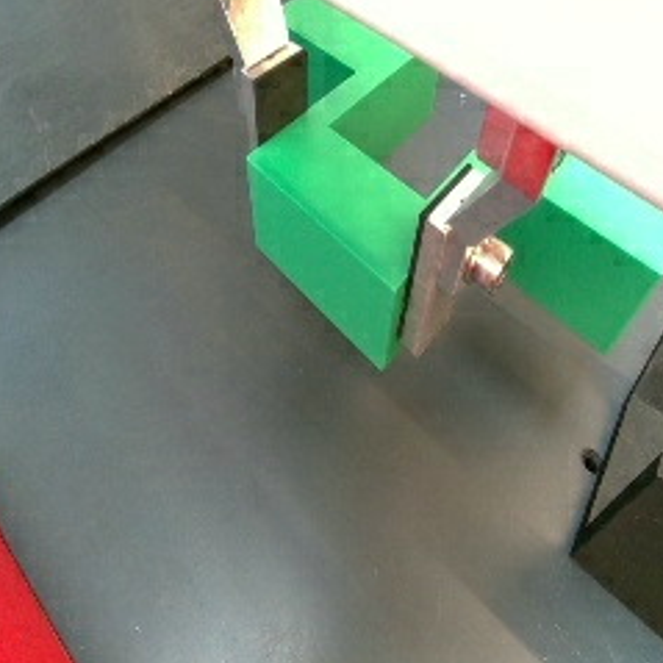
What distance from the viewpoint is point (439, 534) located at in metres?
0.149

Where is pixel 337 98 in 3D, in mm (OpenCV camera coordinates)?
(2, -69, 171)

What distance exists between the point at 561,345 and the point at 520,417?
3.7cm

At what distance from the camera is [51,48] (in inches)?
8.98

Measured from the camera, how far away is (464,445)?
16.5cm

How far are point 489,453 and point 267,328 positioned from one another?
98 mm

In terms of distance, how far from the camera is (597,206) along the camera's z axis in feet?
0.482

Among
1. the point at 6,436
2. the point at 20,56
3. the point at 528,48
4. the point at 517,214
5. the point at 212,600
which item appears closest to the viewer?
the point at 528,48

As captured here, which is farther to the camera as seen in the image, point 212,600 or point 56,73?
point 56,73

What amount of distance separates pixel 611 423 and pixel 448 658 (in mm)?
96

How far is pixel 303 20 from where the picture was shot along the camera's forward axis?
0.658 feet

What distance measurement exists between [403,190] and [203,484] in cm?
10.5

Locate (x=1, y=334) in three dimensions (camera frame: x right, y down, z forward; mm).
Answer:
(-147, 1, 186)

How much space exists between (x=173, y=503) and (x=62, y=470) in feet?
0.147

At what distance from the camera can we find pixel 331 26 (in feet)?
0.650

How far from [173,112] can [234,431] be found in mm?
181

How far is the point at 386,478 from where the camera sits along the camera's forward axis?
6.24 inches

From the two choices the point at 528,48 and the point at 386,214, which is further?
the point at 386,214

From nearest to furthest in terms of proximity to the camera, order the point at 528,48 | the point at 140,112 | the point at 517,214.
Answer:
the point at 528,48 → the point at 517,214 → the point at 140,112

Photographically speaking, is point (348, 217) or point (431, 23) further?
point (348, 217)

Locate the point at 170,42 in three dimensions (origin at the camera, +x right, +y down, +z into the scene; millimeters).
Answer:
(-101, -135, 267)

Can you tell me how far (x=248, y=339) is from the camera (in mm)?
187

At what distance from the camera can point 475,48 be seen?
69mm
